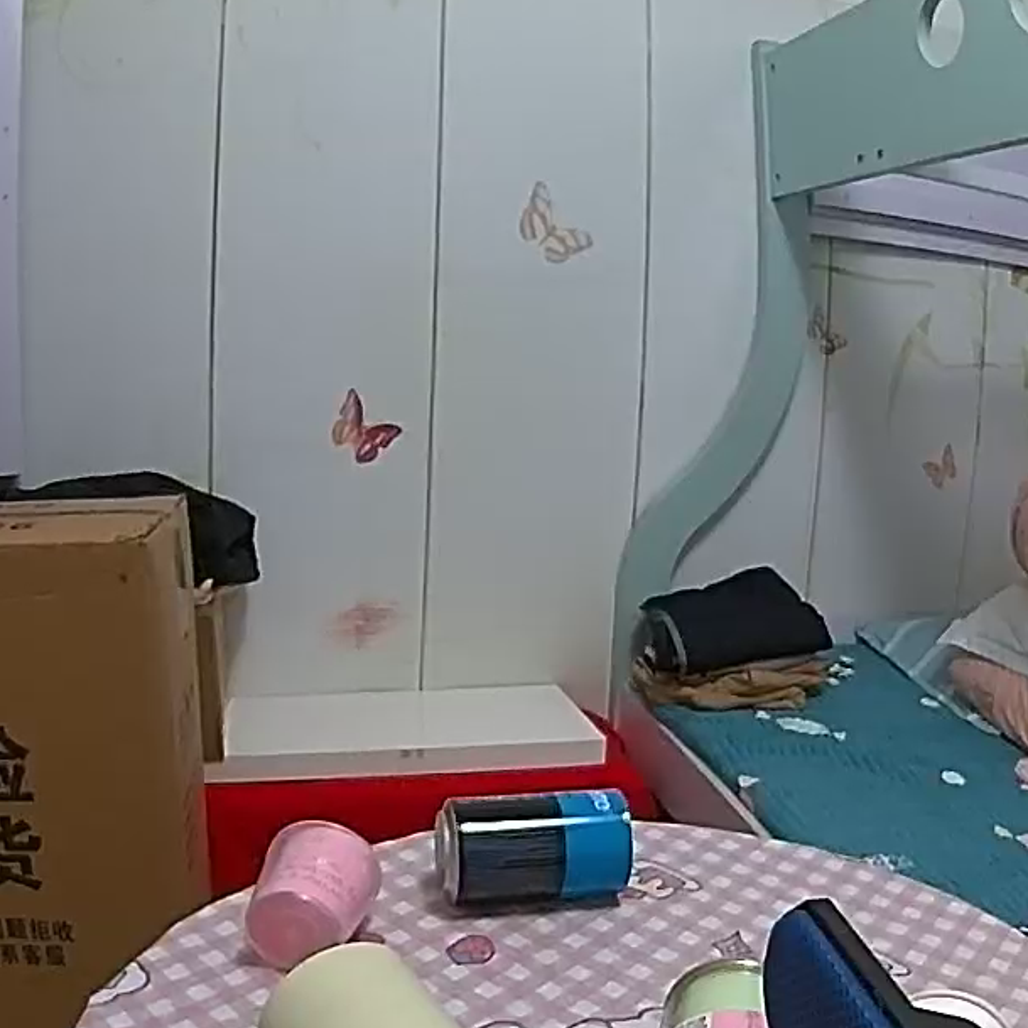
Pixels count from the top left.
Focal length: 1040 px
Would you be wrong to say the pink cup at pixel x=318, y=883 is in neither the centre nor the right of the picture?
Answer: no
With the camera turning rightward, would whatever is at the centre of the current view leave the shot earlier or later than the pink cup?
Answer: later
